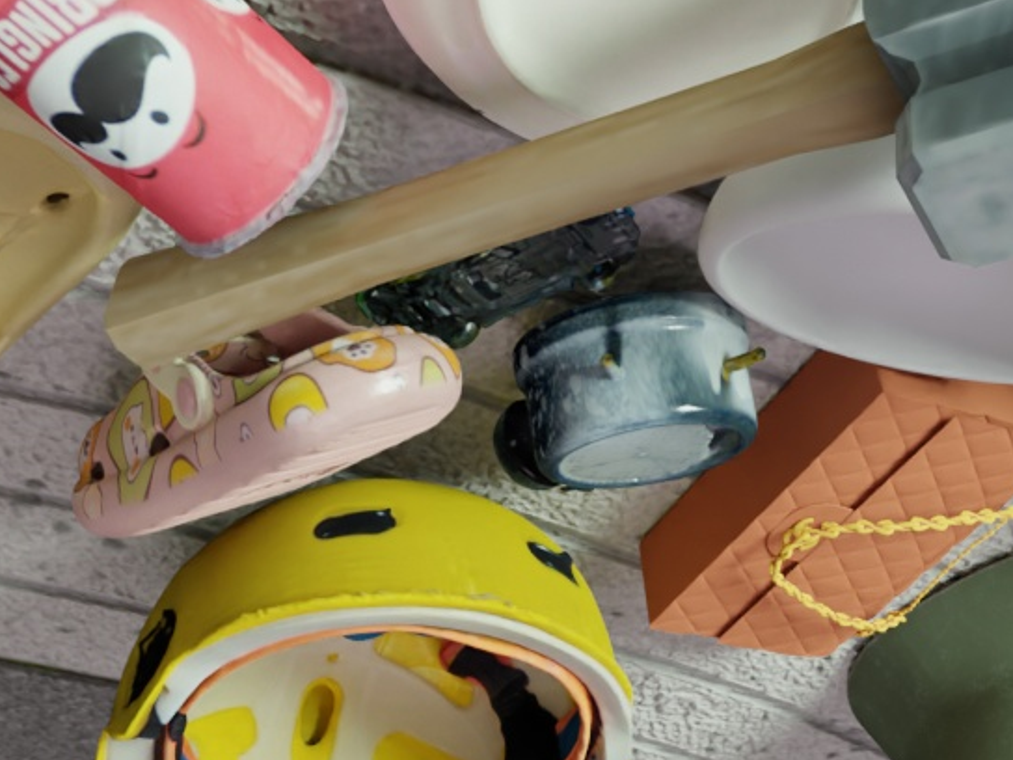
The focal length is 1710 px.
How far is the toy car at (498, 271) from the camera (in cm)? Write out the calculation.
Edge pixels: (364, 319), (638, 231)
Real span across the line of sight ≈ 10.1 cm
Apparent span = sqrt((638 - 364)^2 + (319 - 231)^2) = 288 px
Depth = focal length * real span / apparent span = 1710 * 10.1 / 288 = 60.0 cm
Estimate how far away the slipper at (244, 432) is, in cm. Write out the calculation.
Edge pixels: (72, 489), (459, 361)
Real span across the line of sight ≈ 14.6 cm
Apparent span = sqrt((459 - 72)^2 + (489 - 361)^2) = 408 px
Depth = focal length * real span / apparent span = 1710 * 14.6 / 408 = 61.2 cm
